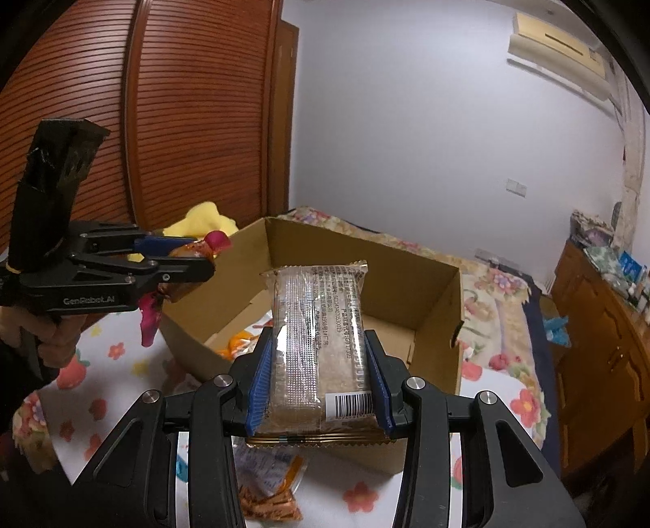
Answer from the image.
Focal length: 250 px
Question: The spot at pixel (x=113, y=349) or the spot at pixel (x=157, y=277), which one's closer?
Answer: the spot at pixel (x=157, y=277)

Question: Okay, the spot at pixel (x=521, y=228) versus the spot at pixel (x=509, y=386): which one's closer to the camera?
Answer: the spot at pixel (x=509, y=386)

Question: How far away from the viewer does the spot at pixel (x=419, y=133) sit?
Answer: 5.1 ft

